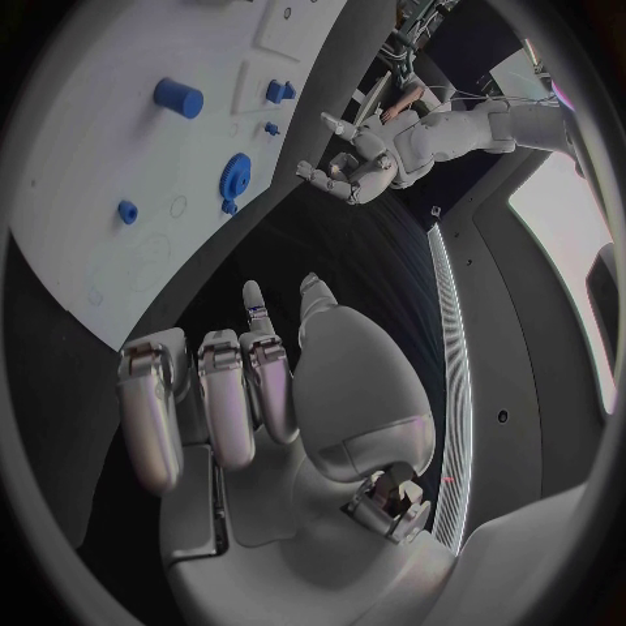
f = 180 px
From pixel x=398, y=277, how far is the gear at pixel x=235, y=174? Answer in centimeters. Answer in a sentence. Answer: It comes to 143.5 centimeters.
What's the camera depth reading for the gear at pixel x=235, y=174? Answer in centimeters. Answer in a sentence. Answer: It's roughly 20.2 centimeters from the lens.
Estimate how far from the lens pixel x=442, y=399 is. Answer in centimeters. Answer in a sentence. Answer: The depth is 120.4 centimeters.
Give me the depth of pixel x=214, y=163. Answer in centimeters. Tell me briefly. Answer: Somewhere near 16.6 centimeters.
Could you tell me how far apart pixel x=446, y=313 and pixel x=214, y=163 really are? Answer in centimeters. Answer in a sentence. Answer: I get 226.4 centimeters.
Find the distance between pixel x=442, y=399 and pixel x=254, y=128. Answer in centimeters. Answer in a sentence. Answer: They're about 182.1 centimeters apart.
